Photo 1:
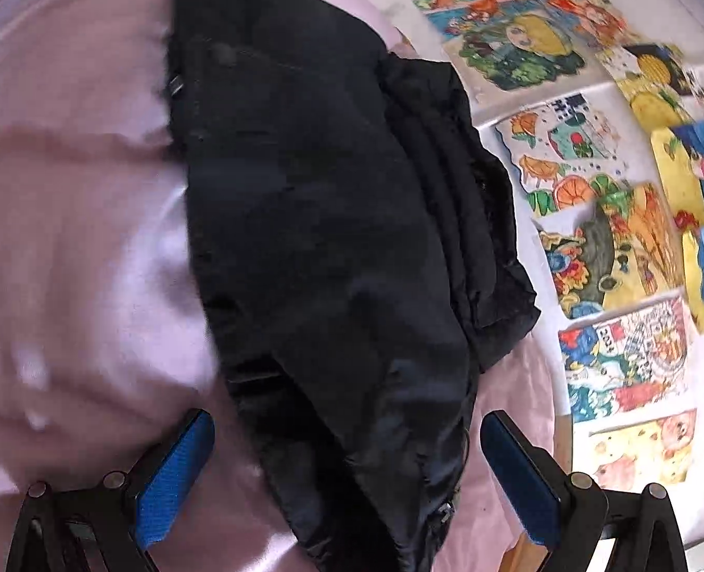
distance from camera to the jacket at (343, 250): 0.112 m
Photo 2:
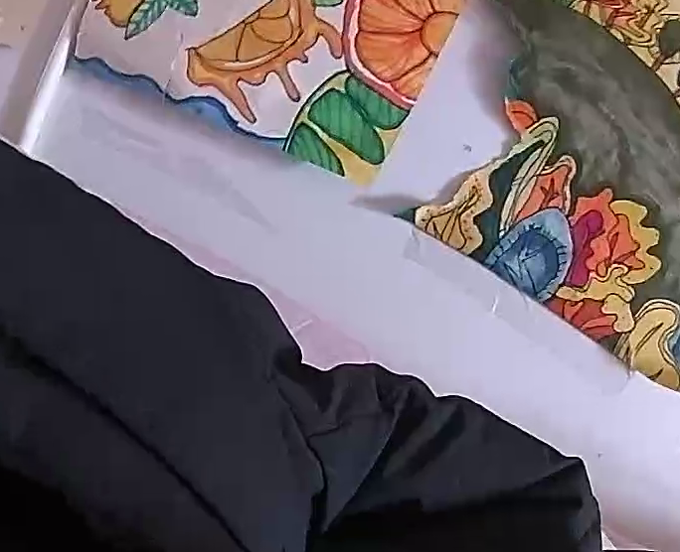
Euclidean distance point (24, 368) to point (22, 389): 0.004 m
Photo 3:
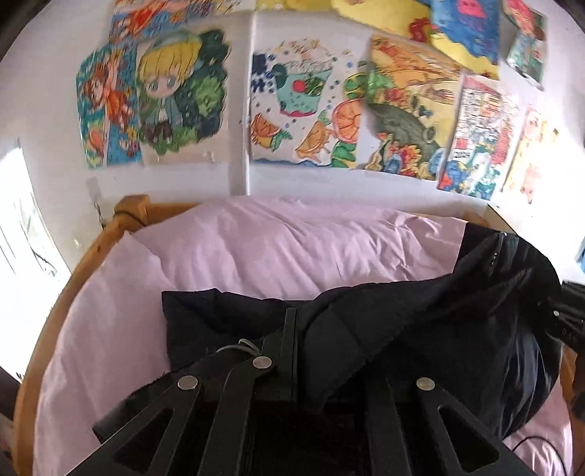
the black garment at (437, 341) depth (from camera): 0.135 m
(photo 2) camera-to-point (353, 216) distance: 0.408 m
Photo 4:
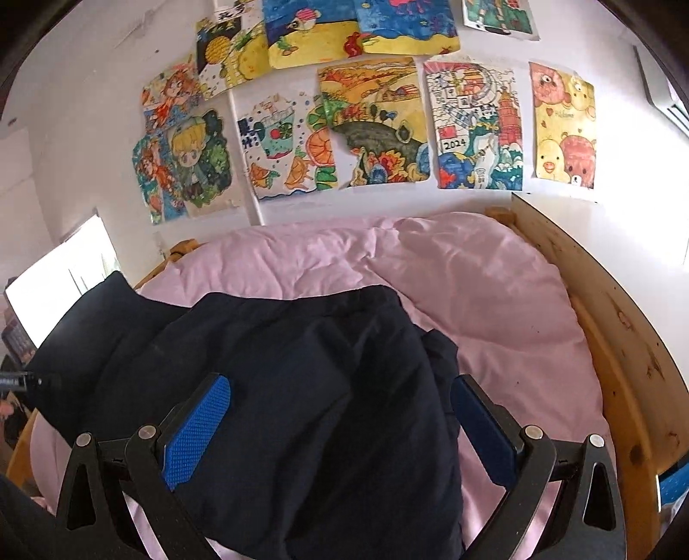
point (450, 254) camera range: 0.465 m
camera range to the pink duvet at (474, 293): 0.385 m
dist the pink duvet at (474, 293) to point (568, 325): 0.165 m
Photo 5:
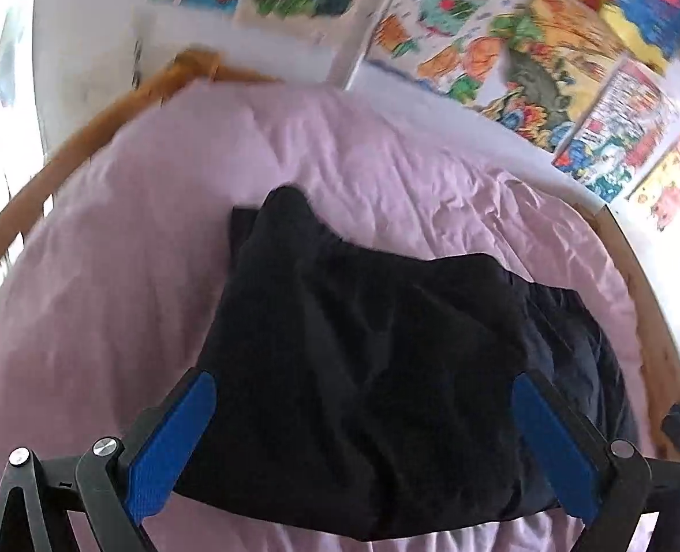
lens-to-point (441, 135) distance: 0.781 m
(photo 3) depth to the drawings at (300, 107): 0.493 m
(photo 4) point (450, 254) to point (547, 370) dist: 0.285 m
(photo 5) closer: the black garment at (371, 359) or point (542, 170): the black garment at (371, 359)
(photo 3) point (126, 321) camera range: 0.273 m
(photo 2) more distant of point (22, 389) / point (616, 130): point (616, 130)
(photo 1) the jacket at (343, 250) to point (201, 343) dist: 0.057 m
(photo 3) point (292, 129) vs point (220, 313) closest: point (220, 313)
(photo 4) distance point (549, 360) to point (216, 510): 0.375 m
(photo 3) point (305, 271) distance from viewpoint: 0.428 m
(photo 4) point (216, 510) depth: 0.122 m
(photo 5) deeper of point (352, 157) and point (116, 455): point (352, 157)
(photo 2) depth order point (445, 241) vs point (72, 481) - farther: point (445, 241)
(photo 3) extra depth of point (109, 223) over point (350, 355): 0.430 m
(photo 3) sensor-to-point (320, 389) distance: 0.069 m
